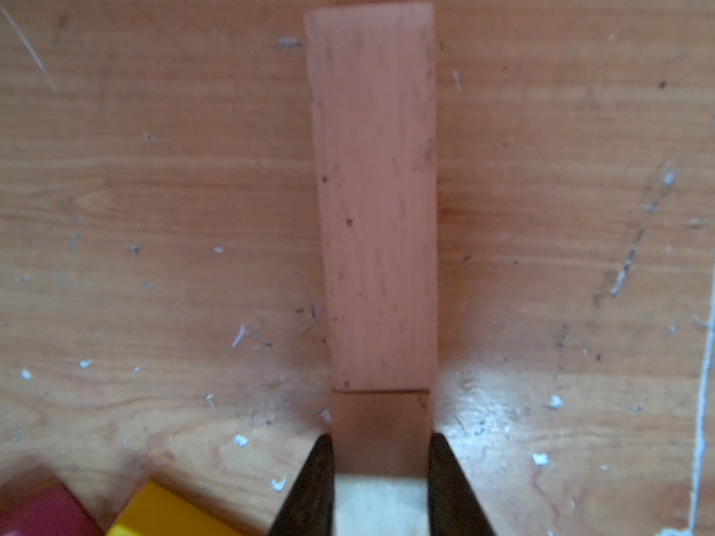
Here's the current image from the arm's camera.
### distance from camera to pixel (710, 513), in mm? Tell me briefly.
In this image, the depth of pixel (710, 513) is roughly 98mm.

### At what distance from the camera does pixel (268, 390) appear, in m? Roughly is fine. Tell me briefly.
Seen from the camera, pixel (268, 390) lies at a depth of 0.10m.

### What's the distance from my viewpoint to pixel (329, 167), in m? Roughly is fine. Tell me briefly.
The z-distance from the camera to pixel (329, 167) is 0.07m.

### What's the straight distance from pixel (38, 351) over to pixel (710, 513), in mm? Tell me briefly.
The straight-line distance between pixel (38, 351) and pixel (710, 513) is 202mm.

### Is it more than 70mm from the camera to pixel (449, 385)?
Yep.

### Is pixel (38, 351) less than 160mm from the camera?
Yep.

